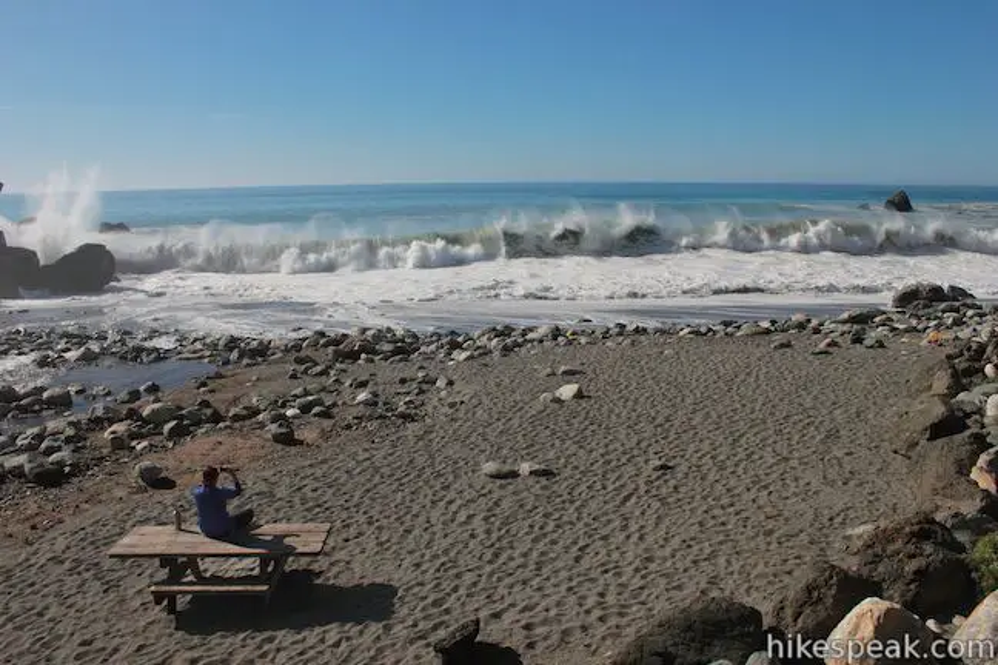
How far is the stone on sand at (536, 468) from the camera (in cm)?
870.3
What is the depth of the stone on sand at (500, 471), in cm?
869.5
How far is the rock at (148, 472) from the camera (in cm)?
926.6
